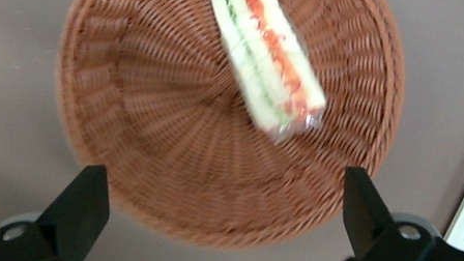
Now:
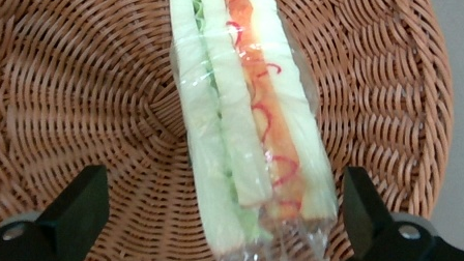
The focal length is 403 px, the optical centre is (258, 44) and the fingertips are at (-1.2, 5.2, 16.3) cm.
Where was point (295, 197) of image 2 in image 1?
[301, 100]
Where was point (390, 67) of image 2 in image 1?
[359, 25]
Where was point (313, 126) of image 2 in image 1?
[307, 64]
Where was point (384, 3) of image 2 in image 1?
out of view
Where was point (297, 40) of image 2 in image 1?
[297, 20]
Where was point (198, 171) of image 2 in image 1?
[249, 96]
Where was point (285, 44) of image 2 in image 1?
[286, 22]
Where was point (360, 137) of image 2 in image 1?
[352, 76]
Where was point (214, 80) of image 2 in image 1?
[250, 49]
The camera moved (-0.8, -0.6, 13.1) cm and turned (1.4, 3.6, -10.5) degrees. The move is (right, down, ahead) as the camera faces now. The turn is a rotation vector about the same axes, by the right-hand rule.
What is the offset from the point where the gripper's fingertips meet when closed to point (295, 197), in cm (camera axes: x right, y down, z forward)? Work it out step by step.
Same point in image 1: (301, 100)
Lens distortion: small
Corrected for the turn = (301, 100) rotated by (-1.4, -3.6, 10.5) degrees = (264, 114)
Parallax in y = 114 − 197 = -83 px
Pixels from centre = 114 − 44 = 70 px
Depth = (focal length × move down − pixels from centre × move ahead) ÷ parallax = (403 × (-0.6) − 70 × 13.1) ÷ (-83) = (-241.8 − 917) ÷ (-83) = -1158.8 ÷ (-83) = 14.0 cm
Right of the camera = (x − centre x) × depth ÷ focal length = (295 − 258) × 14.0 ÷ 403 = 1.3 cm
Down from the camera = (y − centre y) × depth ÷ focal length = (197 − 44) × 14.0 ÷ 403 = 5.3 cm
Offset = (right, down, depth) − fingertips = (1.3, 5.3, 14.0) − (-1.2, 5.2, 16.3) = (2.5, 0.1, -2.3) cm
If I closed now, would that point be between the fingertips? maybe
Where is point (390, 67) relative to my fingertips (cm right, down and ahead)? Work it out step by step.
Same point in image 1: (359, 25)
Lens distortion: small
Corrected for the turn = (359, 25) rotated by (-1.4, -3.6, 10.5) degrees = (333, 51)
Parallax in x = 333 − 390 = -57 px
Pixels from centre = 333 − 258 = 75 px
Depth = (focal length × move right − pixels from centre × move ahead) ÷ parallax = (403 × (-0.8) − 75 × 13.1) ÷ (-57) = (-322.4 − 982.5) ÷ (-57) = -1304.9 ÷ (-57) = 22.9 cm
Right of the camera = (x − centre x) × depth ÷ focal length = (390 − 258) × 22.9 ÷ 403 = 7.5 cm
Down from the camera = (y − centre y) × depth ÷ focal length = (67 − 44) × 22.9 ÷ 403 = 1.3 cm
Offset = (right, down, depth) − fingertips = (7.5, 1.3, 22.9) − (-1.2, 5.2, 16.3) = (8.7, -3.9, 6.6) cm
If I closed now, would that point be between the fingertips? no
